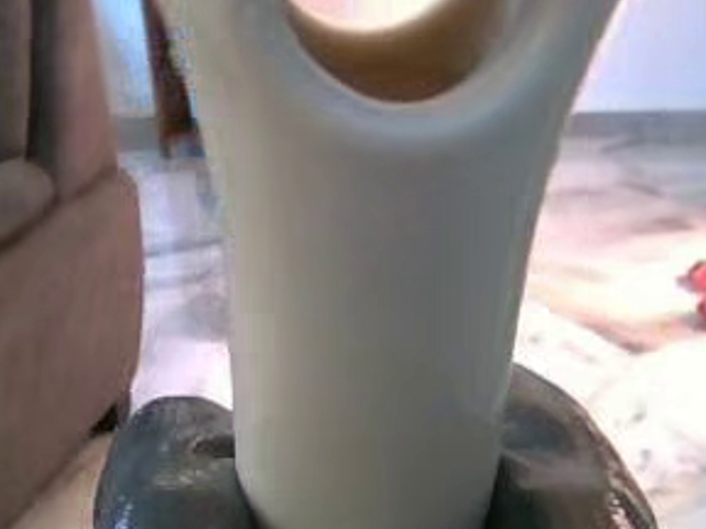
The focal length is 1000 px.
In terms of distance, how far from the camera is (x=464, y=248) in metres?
0.065

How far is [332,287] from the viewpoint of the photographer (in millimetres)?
65

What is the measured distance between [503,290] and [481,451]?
0.50 inches

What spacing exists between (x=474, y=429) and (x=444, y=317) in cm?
1.0

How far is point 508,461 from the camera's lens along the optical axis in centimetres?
8.2

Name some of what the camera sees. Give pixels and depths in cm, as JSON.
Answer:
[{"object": "broom handle", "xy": [388, 292], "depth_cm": 6.5}]

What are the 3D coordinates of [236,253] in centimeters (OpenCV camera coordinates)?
(-0.8, -0.1, 6.9)

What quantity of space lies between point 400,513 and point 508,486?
0.035 feet

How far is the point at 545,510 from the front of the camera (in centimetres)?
7.4

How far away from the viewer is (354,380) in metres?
0.068

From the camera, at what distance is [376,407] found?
6.8 cm

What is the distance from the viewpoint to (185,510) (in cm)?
7.0

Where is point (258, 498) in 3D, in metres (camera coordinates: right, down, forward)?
(-0.007, 0.018, 0.074)

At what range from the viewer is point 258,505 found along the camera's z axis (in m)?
0.074
